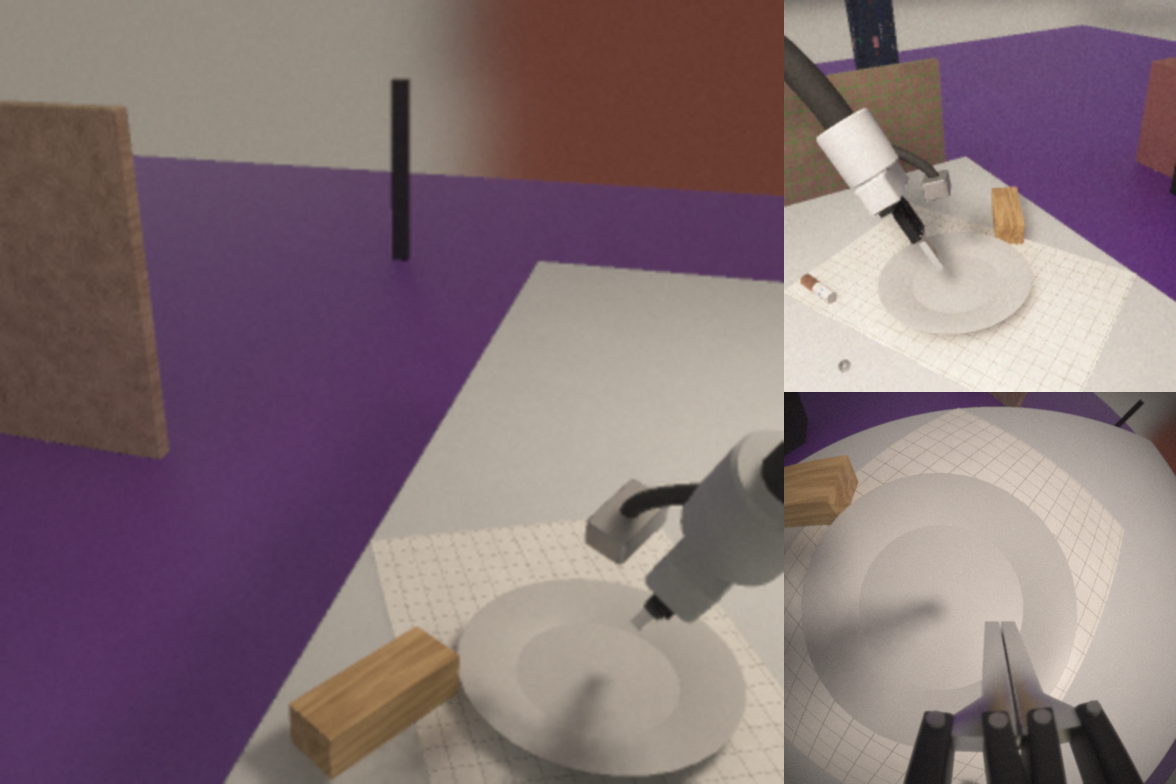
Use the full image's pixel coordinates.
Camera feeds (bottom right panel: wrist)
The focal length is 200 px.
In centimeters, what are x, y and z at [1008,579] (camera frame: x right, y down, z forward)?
(2.3, -0.6, 15.6)

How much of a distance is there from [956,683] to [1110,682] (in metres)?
0.173

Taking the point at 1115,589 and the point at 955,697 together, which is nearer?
the point at 955,697

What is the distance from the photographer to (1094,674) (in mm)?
166

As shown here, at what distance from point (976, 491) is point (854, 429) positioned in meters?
1.418

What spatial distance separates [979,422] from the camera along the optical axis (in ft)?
0.632

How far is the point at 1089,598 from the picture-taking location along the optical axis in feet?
0.584

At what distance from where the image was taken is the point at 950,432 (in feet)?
0.584

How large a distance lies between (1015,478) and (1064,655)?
17.7 cm

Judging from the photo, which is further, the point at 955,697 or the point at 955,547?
the point at 955,547

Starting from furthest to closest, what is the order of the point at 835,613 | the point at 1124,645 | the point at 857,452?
the point at 1124,645 → the point at 857,452 → the point at 835,613

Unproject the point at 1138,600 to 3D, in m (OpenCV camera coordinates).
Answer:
(0.209, 0.016, 0.202)

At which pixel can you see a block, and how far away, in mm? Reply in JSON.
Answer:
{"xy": [817, 491], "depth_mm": 98}

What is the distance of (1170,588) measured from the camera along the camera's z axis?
0.238 meters

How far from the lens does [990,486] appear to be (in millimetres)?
155

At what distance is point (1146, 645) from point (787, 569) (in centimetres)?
42.0

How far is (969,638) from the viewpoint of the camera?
5.52 inches

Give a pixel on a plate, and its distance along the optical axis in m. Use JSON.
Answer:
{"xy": [931, 598], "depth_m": 0.139}

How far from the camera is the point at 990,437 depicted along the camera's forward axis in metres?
0.190
